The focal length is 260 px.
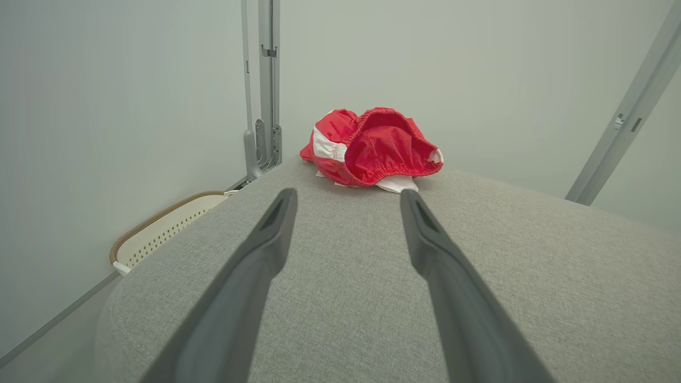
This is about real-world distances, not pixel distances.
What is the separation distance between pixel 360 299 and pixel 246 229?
6.10 inches

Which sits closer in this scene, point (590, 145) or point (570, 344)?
point (570, 344)

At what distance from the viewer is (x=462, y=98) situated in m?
0.721

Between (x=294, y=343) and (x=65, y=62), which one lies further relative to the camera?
(x=65, y=62)

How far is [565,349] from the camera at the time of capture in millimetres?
212

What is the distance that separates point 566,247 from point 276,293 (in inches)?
13.91

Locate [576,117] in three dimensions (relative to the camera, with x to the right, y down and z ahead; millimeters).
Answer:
(594, -159, 640)

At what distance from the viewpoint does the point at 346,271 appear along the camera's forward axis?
26.4cm

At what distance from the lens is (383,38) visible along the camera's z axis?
73.3 cm

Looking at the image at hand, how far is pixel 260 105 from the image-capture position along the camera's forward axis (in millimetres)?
951

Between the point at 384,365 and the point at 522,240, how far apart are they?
0.792ft

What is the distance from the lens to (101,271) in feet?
1.757

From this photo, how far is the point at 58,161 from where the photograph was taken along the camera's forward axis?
41.2 cm

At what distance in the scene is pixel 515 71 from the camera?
0.650m

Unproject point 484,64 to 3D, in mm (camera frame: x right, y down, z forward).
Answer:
(370, -303, 669)

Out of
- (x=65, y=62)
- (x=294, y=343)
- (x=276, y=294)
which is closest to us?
(x=294, y=343)

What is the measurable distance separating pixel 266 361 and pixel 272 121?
2.938ft

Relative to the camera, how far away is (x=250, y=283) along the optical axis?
6.7 cm

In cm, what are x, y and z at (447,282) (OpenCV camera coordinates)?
(2.8, 2.7, 6.9)

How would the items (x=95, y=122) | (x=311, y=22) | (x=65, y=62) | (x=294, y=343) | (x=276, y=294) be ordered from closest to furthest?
(x=294, y=343)
(x=276, y=294)
(x=65, y=62)
(x=95, y=122)
(x=311, y=22)

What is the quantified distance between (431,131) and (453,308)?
30.89 inches

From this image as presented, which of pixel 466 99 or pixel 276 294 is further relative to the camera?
pixel 466 99

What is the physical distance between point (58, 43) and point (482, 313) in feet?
1.983
